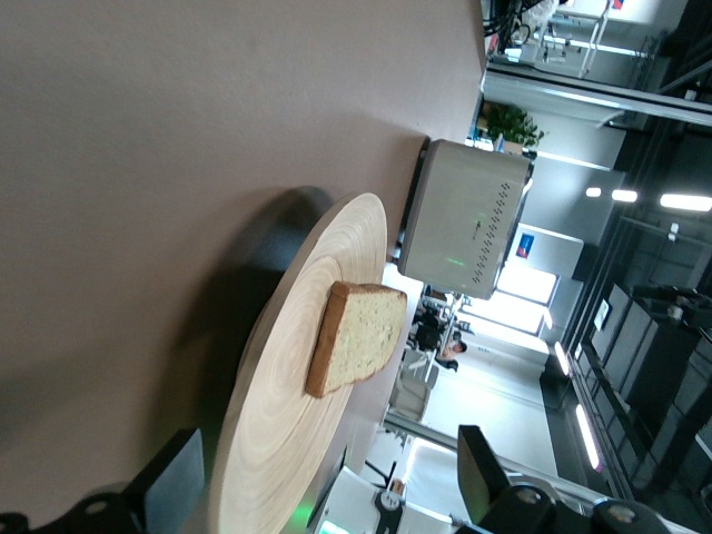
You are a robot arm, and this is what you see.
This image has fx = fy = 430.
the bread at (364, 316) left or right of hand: right
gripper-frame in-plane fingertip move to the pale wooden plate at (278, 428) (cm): 5.6 to the left, 8.2 down
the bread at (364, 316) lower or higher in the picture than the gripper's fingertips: higher
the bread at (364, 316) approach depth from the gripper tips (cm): 24.8
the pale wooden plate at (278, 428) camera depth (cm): 35.2
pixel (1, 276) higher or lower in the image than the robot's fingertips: higher
